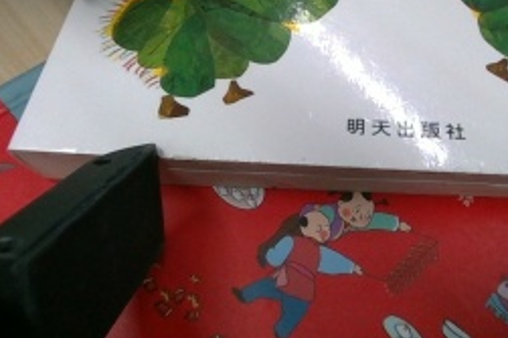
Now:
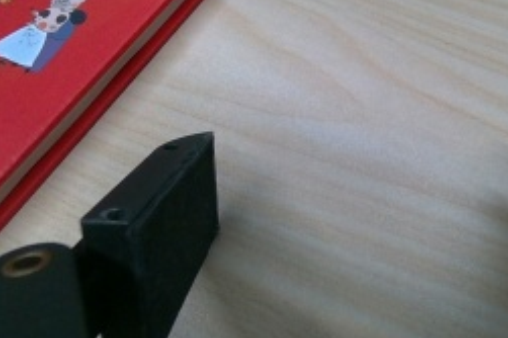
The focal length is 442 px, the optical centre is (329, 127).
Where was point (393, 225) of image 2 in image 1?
out of view
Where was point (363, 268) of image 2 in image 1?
out of view
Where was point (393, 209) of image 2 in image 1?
out of view
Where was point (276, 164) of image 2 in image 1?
out of view
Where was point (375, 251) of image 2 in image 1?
out of view
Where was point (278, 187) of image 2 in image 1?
out of view
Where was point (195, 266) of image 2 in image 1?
on the gripper
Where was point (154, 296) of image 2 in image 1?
on the gripper
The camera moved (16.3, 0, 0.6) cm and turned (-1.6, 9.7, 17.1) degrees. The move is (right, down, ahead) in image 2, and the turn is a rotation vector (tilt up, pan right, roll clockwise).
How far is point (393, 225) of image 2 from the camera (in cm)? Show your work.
Match in image 1: out of view, so can't triangulate
Depth ≈ 10.3 cm
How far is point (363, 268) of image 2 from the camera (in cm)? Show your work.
Match in image 1: out of view, so can't triangulate
Depth ≈ 9.8 cm
